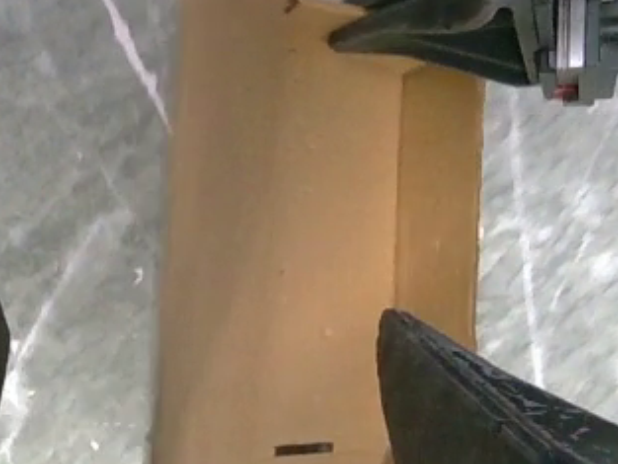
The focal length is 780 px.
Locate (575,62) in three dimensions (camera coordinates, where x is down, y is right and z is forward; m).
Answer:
(-0.044, 0.067, 0.209)

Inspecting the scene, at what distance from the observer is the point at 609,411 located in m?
0.42

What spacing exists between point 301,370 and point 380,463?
61 mm

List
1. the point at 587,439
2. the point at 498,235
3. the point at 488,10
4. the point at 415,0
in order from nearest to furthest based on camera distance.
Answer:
the point at 587,439 < the point at 488,10 < the point at 415,0 < the point at 498,235

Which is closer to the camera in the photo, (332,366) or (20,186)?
(20,186)

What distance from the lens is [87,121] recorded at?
0.33m

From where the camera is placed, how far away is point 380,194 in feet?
1.19

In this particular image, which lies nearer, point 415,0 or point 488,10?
point 488,10

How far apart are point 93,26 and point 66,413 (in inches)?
6.63

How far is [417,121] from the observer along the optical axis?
1.170 feet

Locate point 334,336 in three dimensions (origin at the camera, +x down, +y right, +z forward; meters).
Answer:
(0.047, 0.011, 0.352)

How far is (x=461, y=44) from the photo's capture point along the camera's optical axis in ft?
0.95

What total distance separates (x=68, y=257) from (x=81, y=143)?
0.164ft

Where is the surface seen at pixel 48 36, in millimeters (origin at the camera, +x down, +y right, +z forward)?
(-84, -112, 321)

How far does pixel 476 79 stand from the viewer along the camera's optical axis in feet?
1.08

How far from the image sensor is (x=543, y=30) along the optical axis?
217 mm

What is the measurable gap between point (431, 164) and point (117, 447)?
0.18m

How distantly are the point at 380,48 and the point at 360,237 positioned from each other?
0.09 metres

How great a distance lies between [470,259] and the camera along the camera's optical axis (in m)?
0.33

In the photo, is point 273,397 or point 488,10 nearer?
point 488,10

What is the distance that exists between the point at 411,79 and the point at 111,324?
17.3 centimetres

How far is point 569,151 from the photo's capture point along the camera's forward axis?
16.56 inches

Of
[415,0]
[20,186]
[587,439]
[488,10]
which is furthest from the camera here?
[20,186]
